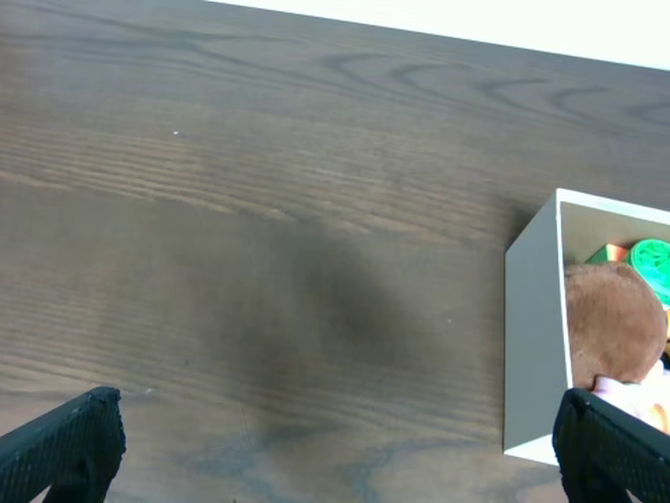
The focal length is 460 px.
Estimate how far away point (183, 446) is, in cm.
32.9
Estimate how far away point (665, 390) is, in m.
0.318
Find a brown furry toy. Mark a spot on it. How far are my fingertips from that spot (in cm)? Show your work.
Where the fingertips would meet: pixel (328, 413), depth ≈ 9.5 cm
Brown furry toy: pixel (616, 312), depth ≈ 30.9 cm
Ahead = object depth − fingertip depth = 30.9 − 9.5 = 21.4 cm
Right of the fingertips ≈ 19.6 cm
Down from the fingertips ≈ 0.7 cm
Total distance = √(ahead² + right² + down²) = √(21.4² + 19.6² + 0.7²) = 29.0 cm
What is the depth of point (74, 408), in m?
0.084
